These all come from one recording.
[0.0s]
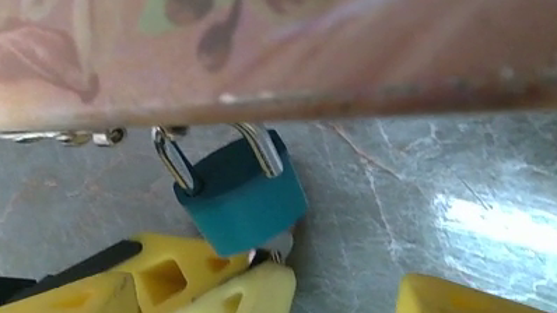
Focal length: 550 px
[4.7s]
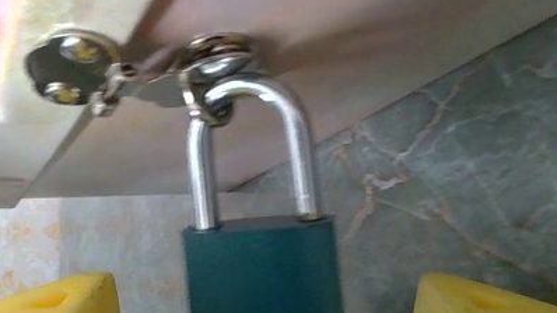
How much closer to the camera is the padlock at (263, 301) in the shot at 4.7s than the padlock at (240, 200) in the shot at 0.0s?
3.4 cm
